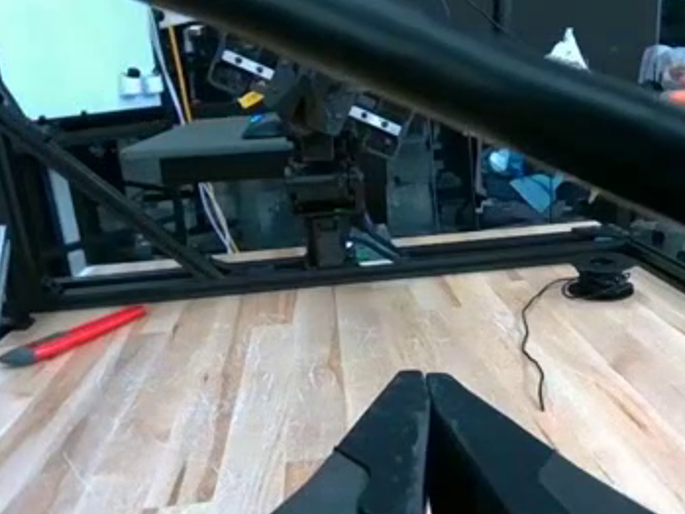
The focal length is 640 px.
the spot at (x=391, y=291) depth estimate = 72.3 cm
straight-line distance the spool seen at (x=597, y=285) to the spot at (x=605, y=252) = 14.3 cm
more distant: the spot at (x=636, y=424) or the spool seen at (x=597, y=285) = the spool seen at (x=597, y=285)
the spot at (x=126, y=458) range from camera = 44.3 cm
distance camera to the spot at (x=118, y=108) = 317.8 cm
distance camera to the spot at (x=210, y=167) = 106.2 cm
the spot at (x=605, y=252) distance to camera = 77.4 cm
